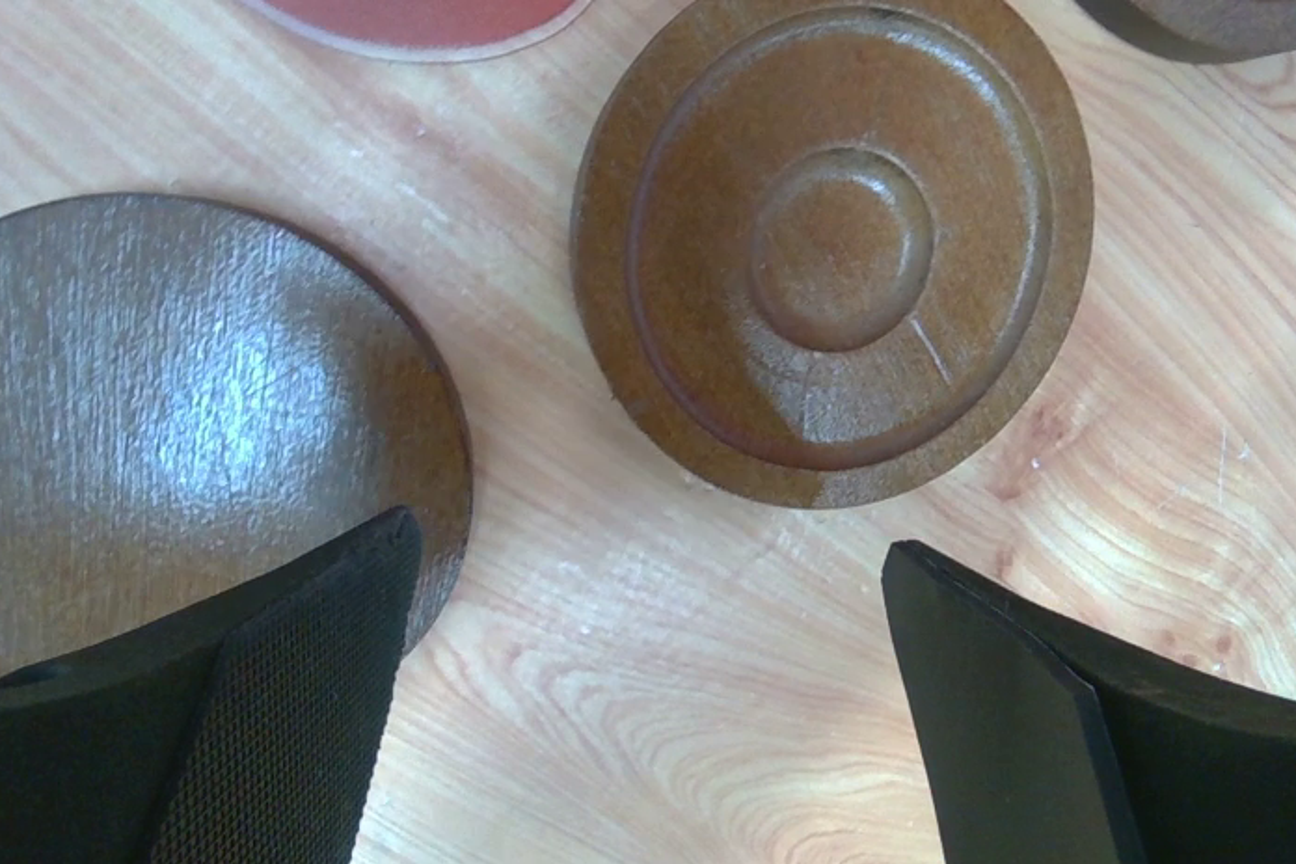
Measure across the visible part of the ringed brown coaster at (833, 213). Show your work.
True span: about 10.9 cm
Edge pixels: (574, 254), (1088, 254)
Apparent span = 1088 - 574 = 514 px
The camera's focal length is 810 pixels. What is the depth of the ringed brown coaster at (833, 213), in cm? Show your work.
Depth = focal length * true span / apparent span = 810 * 10.9 / 514 = 17.2 cm
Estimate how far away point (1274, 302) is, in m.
0.194
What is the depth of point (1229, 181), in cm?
18.3
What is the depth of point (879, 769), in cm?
21.4
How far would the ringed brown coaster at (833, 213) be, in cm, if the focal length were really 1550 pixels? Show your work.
Depth = focal length * true span / apparent span = 1550 * 10.9 / 514 = 32.9 cm
